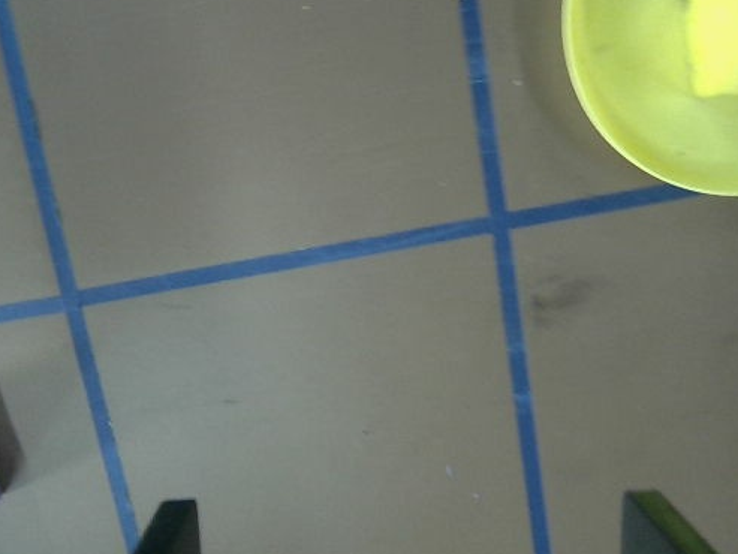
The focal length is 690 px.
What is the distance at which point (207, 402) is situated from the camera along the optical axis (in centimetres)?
40.3

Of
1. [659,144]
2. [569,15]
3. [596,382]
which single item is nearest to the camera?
[569,15]

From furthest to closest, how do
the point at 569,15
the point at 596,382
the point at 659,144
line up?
the point at 596,382 → the point at 659,144 → the point at 569,15

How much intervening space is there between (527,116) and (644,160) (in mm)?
63

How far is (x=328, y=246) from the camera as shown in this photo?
38.1 centimetres

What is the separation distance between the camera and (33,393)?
1.321ft

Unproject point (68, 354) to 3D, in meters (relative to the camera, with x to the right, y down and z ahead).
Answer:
(-0.173, 0.044, 0.397)

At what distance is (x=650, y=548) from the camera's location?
0.134 metres

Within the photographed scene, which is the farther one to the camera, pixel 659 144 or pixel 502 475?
pixel 502 475

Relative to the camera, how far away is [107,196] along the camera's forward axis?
376 millimetres

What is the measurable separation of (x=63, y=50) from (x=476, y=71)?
21.8 centimetres

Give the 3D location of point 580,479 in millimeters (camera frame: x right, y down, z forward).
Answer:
(123, 119, 412)

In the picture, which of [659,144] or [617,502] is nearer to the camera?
[659,144]

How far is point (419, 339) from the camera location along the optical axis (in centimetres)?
39.3

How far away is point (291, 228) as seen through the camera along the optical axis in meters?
0.379

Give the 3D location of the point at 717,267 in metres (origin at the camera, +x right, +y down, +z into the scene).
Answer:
(0.191, -0.005, 0.382)

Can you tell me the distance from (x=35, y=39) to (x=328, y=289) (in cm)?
20.5

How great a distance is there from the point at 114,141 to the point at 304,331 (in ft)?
0.482

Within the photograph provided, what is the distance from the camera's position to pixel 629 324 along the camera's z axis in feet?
1.280

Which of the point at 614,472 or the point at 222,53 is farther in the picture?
the point at 614,472

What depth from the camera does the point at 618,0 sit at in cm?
34.8

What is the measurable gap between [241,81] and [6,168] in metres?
0.139
